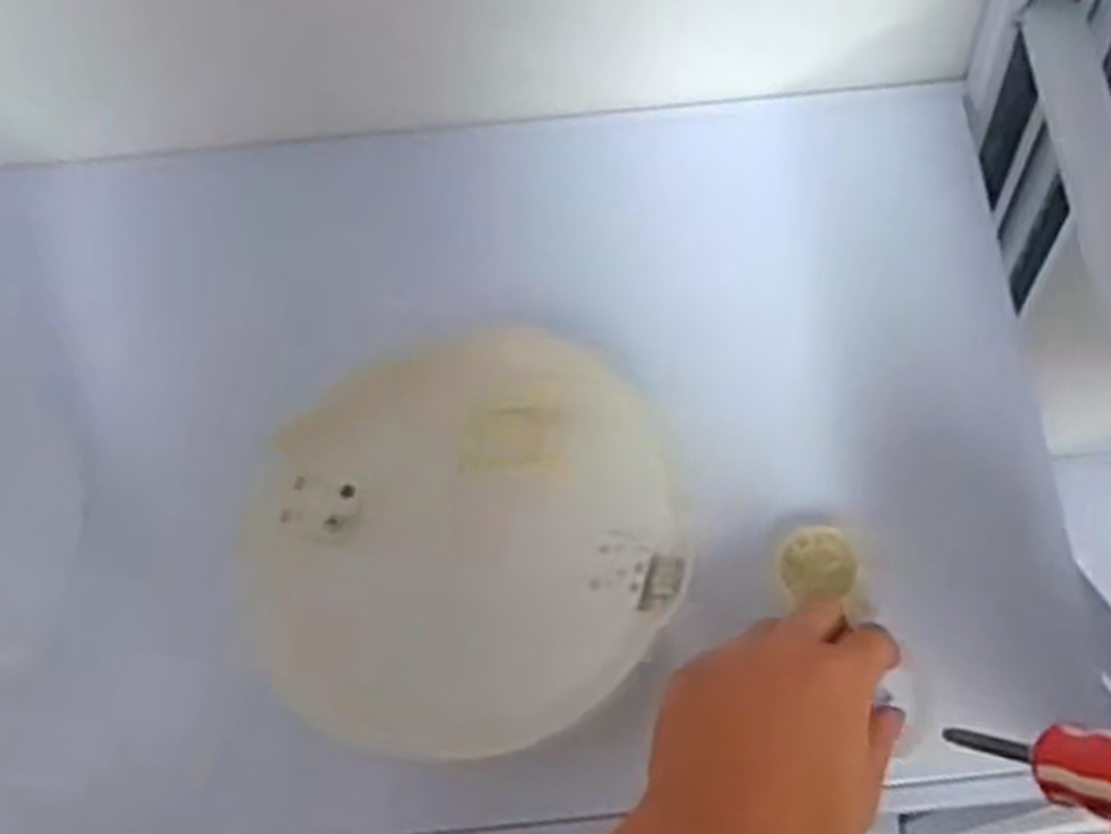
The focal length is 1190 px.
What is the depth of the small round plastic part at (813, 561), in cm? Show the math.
Endpoints: (818, 523), (818, 605)
Physical span ~ 4.1 cm
Span in pixels = 605 - 523 = 82 px
Depth = focal length * physical span / span in pixels = 1190 * 4.1 / 82 = 59.5 cm
